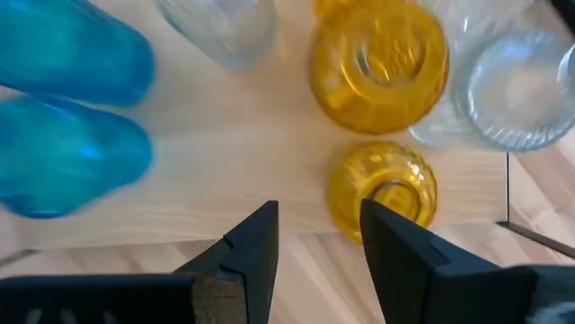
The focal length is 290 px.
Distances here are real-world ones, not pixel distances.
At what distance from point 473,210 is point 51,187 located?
279 mm

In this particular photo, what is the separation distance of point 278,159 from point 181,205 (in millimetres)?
88

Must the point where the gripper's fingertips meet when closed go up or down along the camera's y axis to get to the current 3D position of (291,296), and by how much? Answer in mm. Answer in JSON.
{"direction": "down", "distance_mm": 114}

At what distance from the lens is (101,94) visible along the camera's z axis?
191mm

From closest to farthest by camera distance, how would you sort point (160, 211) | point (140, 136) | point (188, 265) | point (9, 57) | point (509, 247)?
point (188, 265) → point (9, 57) → point (140, 136) → point (160, 211) → point (509, 247)

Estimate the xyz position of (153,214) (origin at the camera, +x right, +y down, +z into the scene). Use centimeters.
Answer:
(-11.6, 4.3, 24.0)

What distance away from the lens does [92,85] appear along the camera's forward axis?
6.98 inches

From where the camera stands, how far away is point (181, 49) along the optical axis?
0.23 metres

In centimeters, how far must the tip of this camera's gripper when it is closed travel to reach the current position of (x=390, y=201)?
4.4

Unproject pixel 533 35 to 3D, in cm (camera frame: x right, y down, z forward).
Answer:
(10.6, -5.6, 12.9)

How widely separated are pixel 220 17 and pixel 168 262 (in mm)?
242

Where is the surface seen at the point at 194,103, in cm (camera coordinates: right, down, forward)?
(-7.8, -4.7, 23.0)

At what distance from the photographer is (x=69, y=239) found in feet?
0.80

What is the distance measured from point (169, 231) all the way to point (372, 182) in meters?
0.18

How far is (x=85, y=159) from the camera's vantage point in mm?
155

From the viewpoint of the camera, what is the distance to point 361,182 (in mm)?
142

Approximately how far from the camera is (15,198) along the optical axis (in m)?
0.15

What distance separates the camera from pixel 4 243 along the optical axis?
294mm

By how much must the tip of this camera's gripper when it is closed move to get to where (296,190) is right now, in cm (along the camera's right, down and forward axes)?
(-0.8, 0.3, 12.4)

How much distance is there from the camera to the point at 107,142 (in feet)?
0.55

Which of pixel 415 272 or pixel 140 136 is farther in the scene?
pixel 140 136

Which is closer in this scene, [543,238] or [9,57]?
[9,57]

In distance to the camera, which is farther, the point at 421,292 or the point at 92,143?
the point at 92,143

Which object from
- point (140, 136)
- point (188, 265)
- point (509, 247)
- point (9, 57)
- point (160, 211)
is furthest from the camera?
point (509, 247)

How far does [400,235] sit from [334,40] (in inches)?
3.79

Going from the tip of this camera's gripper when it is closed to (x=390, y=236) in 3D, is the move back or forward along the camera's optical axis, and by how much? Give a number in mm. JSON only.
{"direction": "back", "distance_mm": 31}

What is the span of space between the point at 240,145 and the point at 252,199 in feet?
0.14
